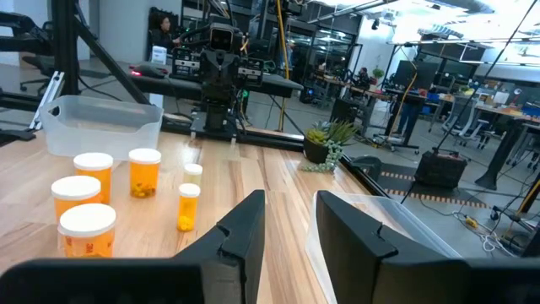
Where's the white cap @ (x=87, y=220) relative to you, gripper frame, all three ways (centimeters)? Left by 18.0 centimetres, then down by 9.2 centimetres, then forward by 12.0 centimetres
